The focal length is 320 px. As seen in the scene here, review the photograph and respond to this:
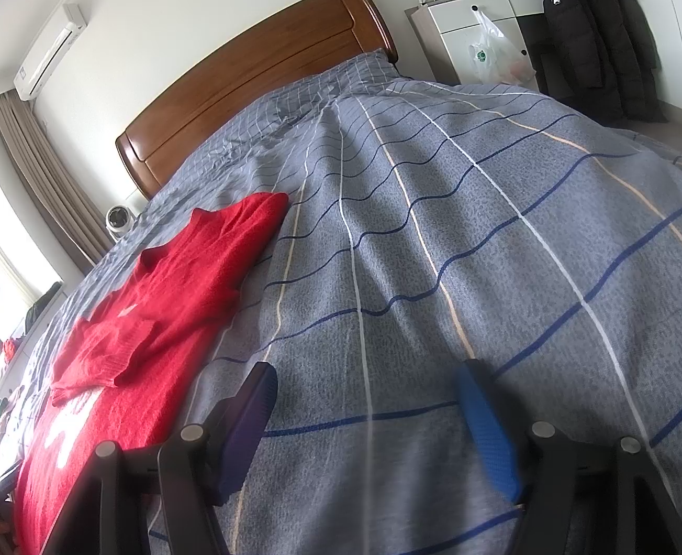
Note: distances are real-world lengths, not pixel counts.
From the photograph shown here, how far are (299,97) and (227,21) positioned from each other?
0.828 metres

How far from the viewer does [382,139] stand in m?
0.277

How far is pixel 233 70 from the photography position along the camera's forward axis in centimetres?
146.7

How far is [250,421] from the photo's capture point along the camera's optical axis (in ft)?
0.296

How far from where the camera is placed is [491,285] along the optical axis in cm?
11.7

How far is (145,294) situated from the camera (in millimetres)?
327

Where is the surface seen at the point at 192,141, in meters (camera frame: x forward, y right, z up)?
(1.676, -0.904, 0.809)

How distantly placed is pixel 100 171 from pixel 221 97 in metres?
1.255

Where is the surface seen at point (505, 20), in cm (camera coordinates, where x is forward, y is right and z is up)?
(97.5, 71.5, 117.9)

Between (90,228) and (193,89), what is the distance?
1463mm

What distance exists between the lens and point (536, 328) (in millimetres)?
95

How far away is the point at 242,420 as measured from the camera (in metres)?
0.085

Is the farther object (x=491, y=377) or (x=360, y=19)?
(x=360, y=19)

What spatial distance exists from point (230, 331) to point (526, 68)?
1602mm

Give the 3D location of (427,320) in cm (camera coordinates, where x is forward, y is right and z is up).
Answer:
(12.5, 3.4, -1.7)

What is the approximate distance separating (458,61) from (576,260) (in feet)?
4.881

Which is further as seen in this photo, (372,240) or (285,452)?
(372,240)

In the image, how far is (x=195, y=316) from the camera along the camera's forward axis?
0.659ft

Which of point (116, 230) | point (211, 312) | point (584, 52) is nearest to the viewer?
point (211, 312)

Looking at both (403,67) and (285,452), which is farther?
(403,67)

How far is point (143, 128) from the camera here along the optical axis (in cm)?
164.5

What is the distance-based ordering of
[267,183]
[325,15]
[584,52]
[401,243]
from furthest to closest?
[325,15]
[584,52]
[267,183]
[401,243]

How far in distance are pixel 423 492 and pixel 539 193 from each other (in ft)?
0.445
